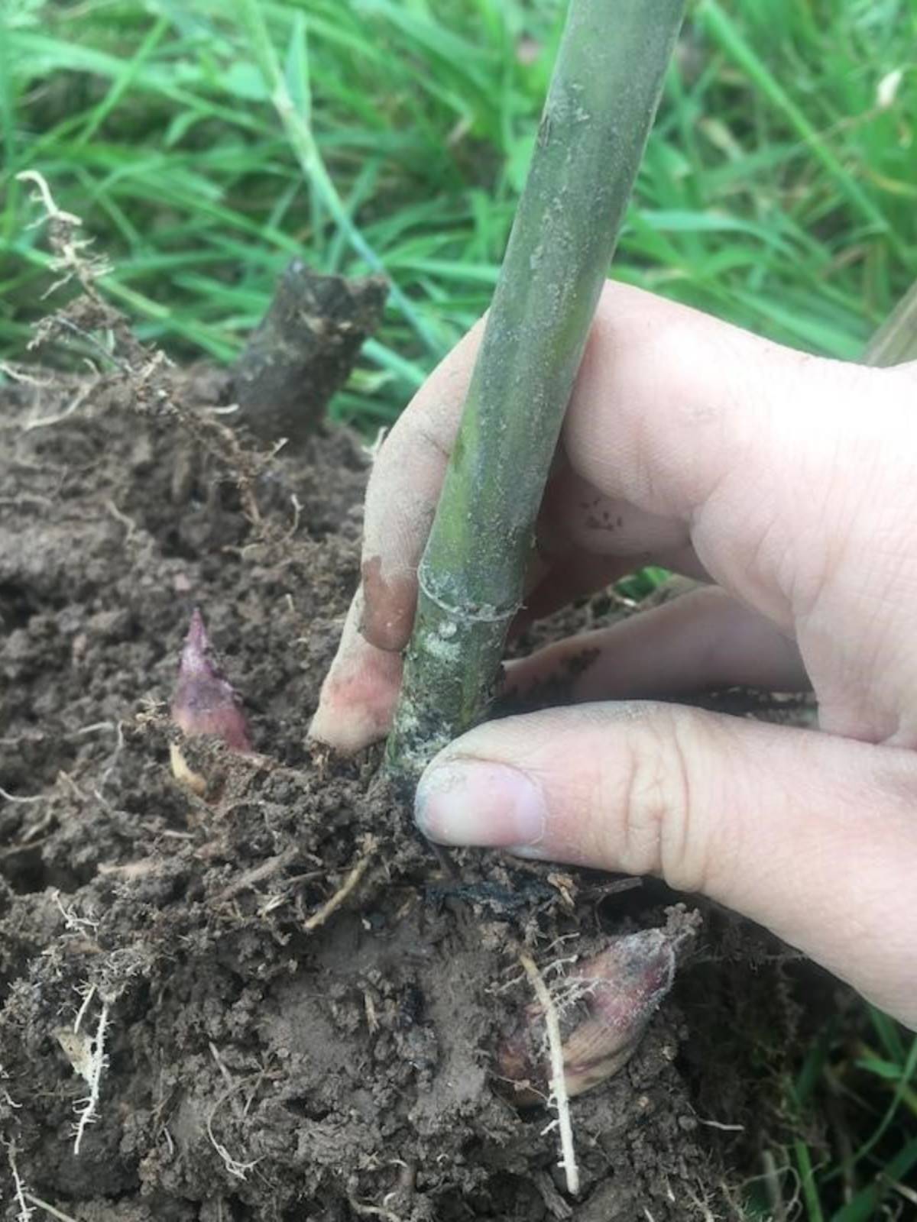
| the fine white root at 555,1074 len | 26mm |
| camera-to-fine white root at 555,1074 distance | 204mm |
